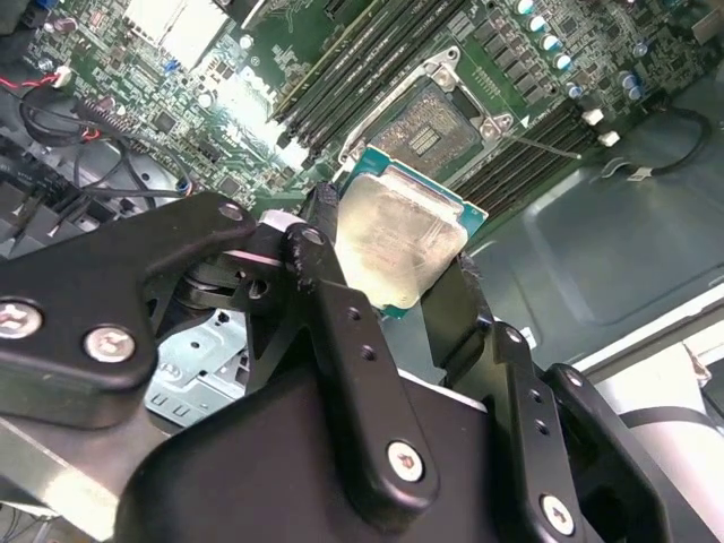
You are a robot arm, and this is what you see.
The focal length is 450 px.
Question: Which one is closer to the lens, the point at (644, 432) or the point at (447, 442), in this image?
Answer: the point at (447, 442)

